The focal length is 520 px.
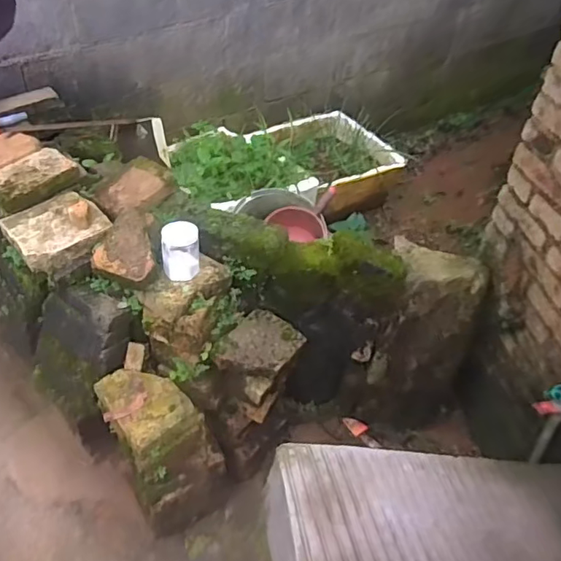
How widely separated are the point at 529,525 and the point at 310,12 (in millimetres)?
1964

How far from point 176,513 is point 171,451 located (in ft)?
0.753

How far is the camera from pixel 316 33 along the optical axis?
2.282 m

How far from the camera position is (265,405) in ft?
4.431

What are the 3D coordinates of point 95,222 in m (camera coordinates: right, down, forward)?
(-0.475, -0.145, 1.245)

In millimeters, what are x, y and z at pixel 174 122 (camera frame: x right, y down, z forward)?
(-442, -647, 2049)

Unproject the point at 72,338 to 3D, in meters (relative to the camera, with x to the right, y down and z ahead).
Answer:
(-0.525, 0.147, 1.232)

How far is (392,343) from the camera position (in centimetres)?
148.4

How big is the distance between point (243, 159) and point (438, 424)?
110.4cm

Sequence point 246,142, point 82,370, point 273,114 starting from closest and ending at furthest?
point 82,370 → point 246,142 → point 273,114

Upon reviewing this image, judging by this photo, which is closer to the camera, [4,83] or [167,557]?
[167,557]

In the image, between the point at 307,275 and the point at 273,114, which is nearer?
the point at 307,275

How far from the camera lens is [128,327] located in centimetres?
125.8

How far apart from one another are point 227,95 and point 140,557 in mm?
1698

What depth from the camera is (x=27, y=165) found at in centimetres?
133.2

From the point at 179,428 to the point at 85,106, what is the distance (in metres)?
1.235

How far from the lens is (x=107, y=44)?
171.6 centimetres

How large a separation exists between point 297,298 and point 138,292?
41.7 cm

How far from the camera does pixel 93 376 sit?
1.250m

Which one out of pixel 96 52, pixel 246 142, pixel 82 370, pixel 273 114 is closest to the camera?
pixel 82 370

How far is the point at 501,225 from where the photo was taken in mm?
1500

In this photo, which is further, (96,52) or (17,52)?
(96,52)

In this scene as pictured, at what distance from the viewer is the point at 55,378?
4.305 ft
